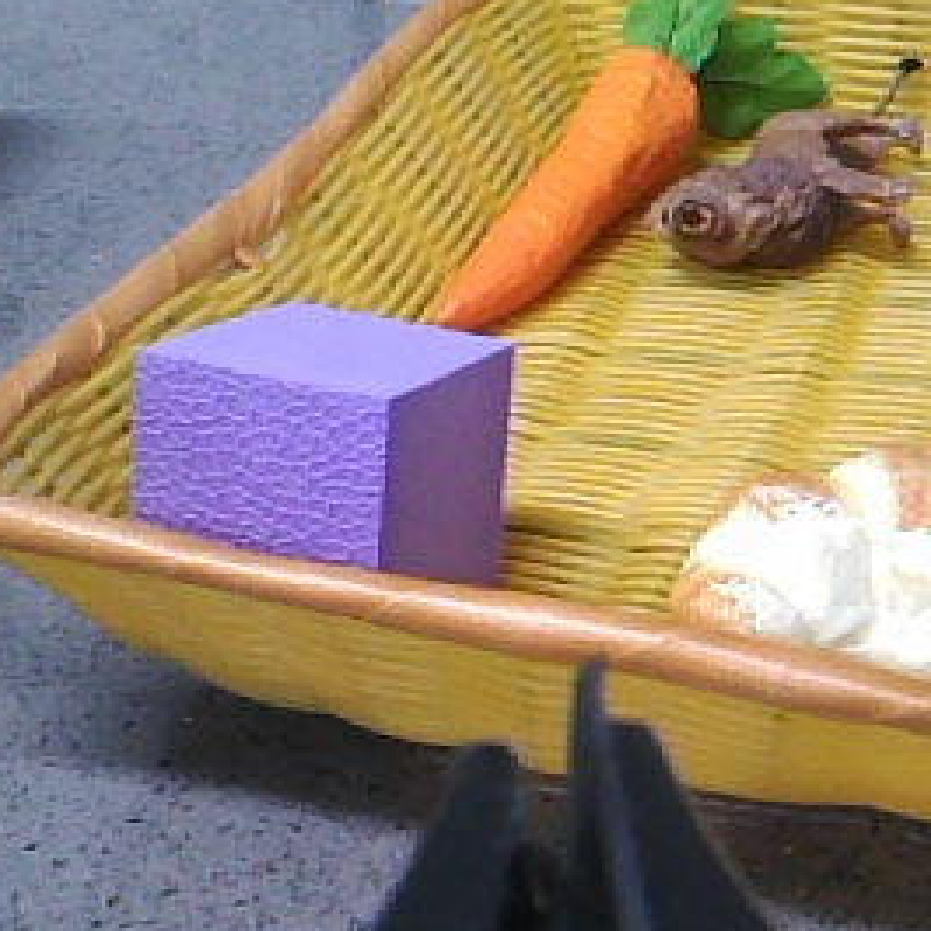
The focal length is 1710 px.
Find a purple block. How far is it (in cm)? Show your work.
Position in the image: (302, 428)
Opposite edges: (134, 404), (504, 461)
Apparent span = sqrt((504 - 134)^2 + (461 - 404)^2) = 374 px
Real span ≈ 8.0 cm
Distance = focal length * real span / apparent span = 1710 * 8.0 / 374 = 36.6 cm
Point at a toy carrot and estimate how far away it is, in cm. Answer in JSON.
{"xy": [698, 68], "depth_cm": 57.6}
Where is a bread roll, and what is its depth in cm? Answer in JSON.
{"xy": [908, 561], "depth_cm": 33.1}
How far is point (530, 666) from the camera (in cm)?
30.6
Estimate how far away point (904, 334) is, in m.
0.50
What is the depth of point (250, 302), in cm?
44.5
